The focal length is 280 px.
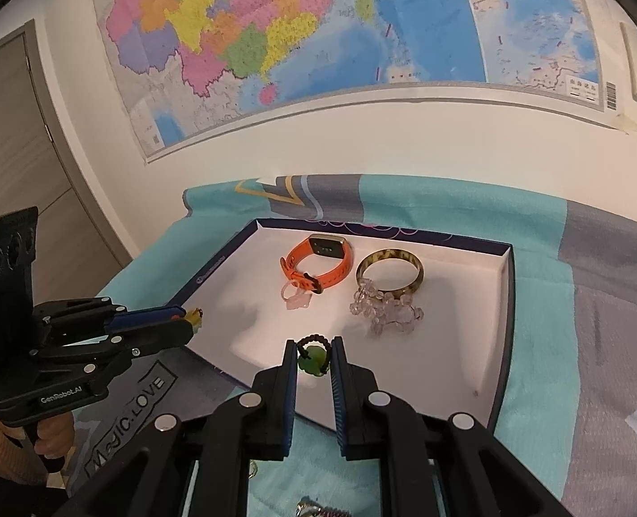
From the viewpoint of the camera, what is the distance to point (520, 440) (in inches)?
4.11

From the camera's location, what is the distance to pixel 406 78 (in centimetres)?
23.6

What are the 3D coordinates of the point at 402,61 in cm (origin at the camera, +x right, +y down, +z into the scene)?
(8.8, -20.9, 22.3)

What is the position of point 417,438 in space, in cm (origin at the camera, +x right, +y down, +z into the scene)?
(2.7, 4.7, 5.8)

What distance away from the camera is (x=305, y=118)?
334 mm

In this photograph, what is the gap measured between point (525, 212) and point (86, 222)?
1.571 metres

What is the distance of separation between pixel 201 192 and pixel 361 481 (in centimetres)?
55.9

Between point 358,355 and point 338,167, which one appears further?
point 338,167

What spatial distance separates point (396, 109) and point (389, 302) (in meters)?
0.213

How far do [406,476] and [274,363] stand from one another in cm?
17.2

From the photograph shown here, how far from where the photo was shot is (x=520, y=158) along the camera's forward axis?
0.217 metres

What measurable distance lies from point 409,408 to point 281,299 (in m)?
0.199

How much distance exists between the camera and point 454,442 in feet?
0.181

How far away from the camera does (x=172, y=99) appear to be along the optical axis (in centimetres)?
42.2

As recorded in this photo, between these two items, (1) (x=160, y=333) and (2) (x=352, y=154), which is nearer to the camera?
(1) (x=160, y=333)

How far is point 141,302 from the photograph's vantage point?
12.98 inches

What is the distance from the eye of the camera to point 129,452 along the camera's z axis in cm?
4.5

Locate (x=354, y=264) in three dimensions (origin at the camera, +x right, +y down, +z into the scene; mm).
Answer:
(35, 5, 269)

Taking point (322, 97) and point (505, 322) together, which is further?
point (322, 97)

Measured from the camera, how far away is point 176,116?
0.451m

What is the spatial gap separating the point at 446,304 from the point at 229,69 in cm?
41.8

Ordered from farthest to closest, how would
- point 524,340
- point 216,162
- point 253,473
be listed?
1. point 216,162
2. point 524,340
3. point 253,473

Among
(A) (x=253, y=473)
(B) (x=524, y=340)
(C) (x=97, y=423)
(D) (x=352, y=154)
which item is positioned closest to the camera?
(A) (x=253, y=473)
